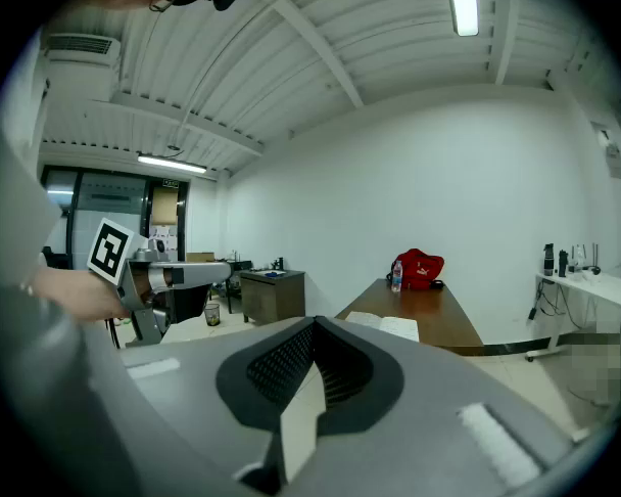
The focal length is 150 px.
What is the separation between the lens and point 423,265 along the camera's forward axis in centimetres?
100.3

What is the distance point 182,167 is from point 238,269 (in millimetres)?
2076

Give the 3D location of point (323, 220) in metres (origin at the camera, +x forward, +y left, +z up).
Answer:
(1.756, -0.146, 0.325)

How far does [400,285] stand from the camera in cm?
98.5

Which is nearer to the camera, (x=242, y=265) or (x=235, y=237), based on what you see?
(x=242, y=265)

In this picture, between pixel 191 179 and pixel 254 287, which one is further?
pixel 191 179

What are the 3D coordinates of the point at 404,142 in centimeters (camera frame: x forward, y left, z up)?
(117.7, -91.5, 103.4)

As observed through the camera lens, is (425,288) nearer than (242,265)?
Yes

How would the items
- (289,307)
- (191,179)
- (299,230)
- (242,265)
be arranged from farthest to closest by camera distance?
1. (191,179)
2. (242,265)
3. (299,230)
4. (289,307)

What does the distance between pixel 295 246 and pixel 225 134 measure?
2.07m

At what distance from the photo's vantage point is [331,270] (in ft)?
5.60

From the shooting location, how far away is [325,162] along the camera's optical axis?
1722mm

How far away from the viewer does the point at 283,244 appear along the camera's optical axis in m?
2.14

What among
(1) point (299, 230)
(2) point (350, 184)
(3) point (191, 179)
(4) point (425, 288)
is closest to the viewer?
(4) point (425, 288)

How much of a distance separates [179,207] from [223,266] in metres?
4.15

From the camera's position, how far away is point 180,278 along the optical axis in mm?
143

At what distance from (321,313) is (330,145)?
2.06 meters

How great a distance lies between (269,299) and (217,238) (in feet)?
7.98

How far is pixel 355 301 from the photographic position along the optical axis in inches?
34.53

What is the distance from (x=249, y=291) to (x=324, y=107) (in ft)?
8.55

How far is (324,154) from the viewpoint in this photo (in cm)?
173.1

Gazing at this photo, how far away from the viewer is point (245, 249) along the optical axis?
2.73 m

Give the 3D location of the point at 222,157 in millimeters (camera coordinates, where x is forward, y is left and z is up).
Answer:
(2718, 1862, 1875)
